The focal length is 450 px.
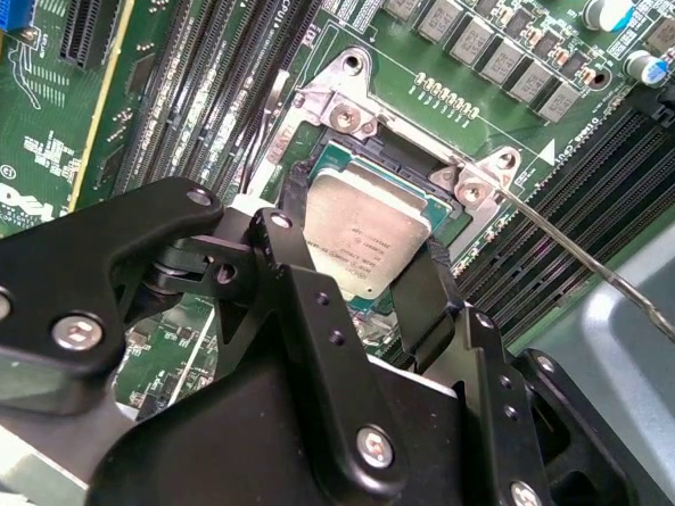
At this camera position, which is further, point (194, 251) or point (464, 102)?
point (464, 102)

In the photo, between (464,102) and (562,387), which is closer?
(562,387)

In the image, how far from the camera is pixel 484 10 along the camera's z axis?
117 millimetres

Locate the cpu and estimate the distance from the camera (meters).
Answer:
(365, 234), 0.147 meters

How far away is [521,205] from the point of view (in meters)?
0.13

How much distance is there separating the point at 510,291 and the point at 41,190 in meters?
0.17

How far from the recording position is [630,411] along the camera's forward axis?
0.14 meters

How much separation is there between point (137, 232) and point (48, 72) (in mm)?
80

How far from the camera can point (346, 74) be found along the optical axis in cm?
12.7

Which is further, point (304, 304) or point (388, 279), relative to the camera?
point (388, 279)

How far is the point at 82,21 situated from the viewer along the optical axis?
11.4cm

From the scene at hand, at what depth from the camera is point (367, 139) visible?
5.38 inches

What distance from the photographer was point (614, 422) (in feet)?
0.47

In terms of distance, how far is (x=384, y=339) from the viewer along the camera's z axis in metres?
0.18

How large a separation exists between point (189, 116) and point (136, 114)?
0.01m

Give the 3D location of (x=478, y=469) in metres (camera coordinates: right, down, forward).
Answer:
(0.023, 0.036, 0.075)

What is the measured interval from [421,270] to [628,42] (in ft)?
0.28

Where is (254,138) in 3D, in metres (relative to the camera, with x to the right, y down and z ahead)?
(-0.026, -0.035, 0.138)
